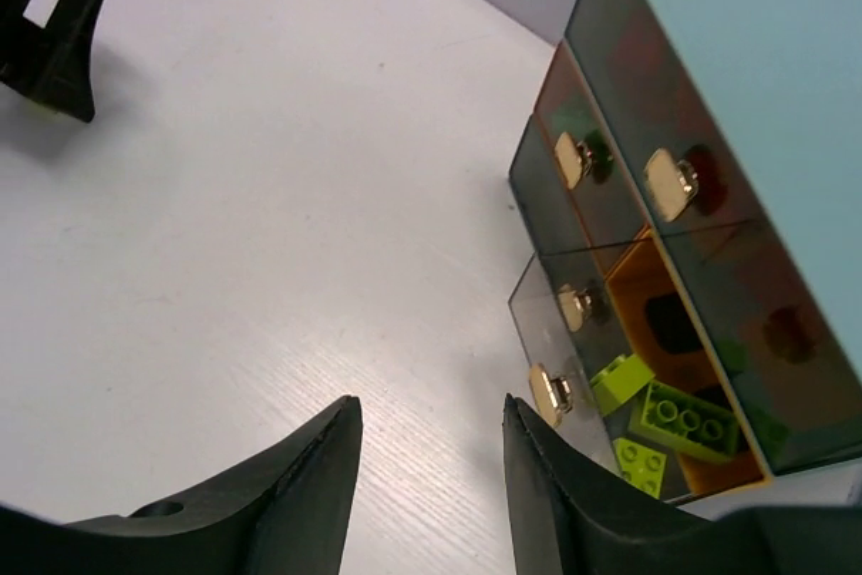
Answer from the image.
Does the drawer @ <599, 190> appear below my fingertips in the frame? No.
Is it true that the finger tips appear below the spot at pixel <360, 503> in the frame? No.
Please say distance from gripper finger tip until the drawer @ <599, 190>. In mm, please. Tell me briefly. 295 mm, roughly.
